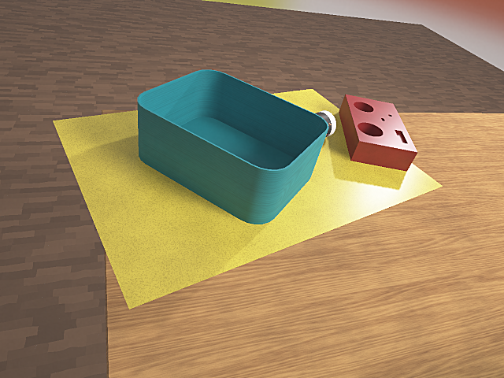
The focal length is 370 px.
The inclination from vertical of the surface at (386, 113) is 89 deg.
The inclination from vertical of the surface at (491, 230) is 90 deg.
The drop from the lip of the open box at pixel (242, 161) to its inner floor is 10.2 cm.
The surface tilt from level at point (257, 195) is 90 deg.
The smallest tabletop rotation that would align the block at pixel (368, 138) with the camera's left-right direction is 86 deg.
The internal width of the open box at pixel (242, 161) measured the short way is 20.6 cm.
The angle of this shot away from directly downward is 50 deg.
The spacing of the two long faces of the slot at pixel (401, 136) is 1.6 cm.
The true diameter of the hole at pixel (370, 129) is 5.4 cm.
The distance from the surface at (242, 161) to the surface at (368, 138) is 33.8 cm.
